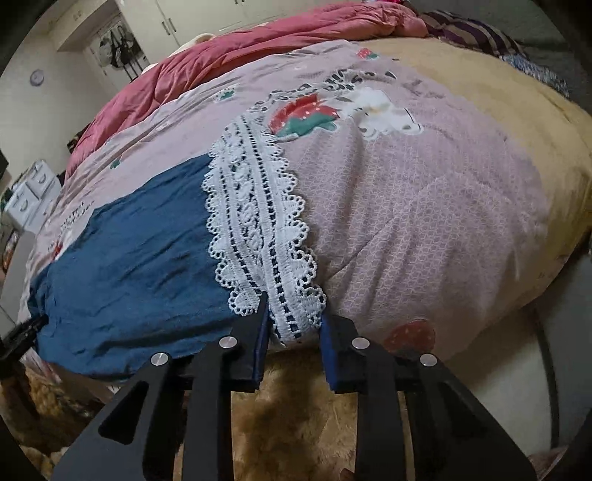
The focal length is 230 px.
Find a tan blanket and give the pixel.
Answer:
(499,96)

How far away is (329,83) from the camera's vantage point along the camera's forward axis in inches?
10.32

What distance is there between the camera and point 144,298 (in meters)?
0.145

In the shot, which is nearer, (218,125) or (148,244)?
(148,244)

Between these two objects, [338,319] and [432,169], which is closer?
[338,319]

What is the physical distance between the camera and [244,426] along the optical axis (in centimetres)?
9.8

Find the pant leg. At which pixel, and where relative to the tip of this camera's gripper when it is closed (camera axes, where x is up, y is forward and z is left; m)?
(130,259), offset (0.023, 0.034, 0.147)

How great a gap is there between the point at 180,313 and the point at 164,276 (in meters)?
0.033

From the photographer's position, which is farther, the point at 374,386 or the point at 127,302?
the point at 127,302

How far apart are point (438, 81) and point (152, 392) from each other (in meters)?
0.419

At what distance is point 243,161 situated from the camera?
16.2cm

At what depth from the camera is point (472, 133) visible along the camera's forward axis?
0.451 ft

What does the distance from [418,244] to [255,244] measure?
0.319 feet

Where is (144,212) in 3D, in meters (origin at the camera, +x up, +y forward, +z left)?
(0.032, 0.198, 0.156)

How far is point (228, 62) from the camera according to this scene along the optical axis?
580mm

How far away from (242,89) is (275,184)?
1.109 ft

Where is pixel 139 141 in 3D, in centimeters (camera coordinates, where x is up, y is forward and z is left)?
(22.8, 38.2, 34.4)

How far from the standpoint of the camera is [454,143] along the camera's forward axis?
5.43 inches

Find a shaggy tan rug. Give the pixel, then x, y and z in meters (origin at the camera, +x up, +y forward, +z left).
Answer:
(296,425), at (-0.096, 0.092, -0.001)

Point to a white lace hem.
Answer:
(255, 207)

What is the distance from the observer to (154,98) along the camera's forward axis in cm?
62.9
